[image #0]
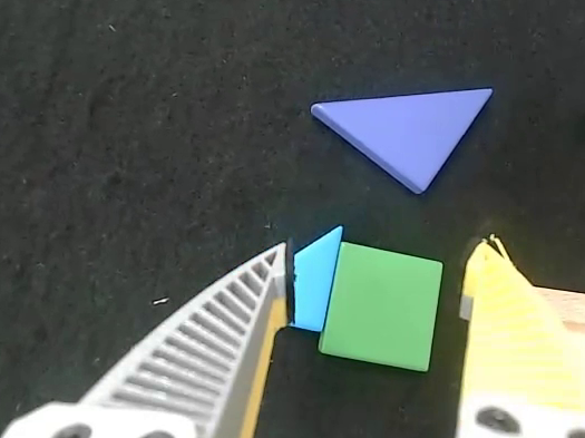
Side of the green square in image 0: right.
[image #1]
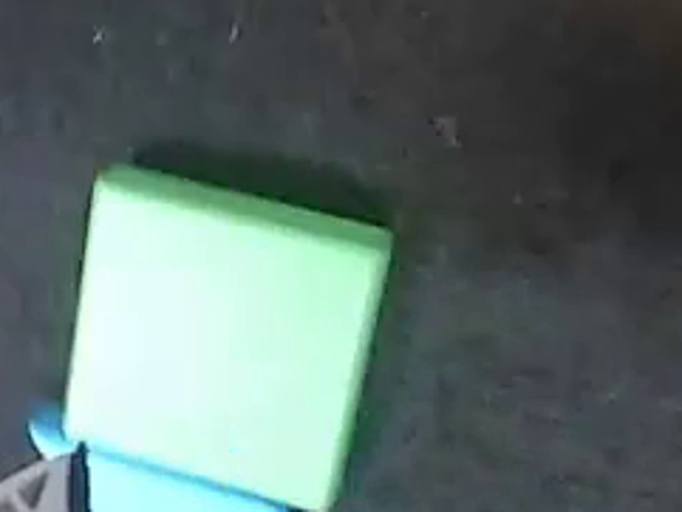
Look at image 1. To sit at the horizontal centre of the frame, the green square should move right.
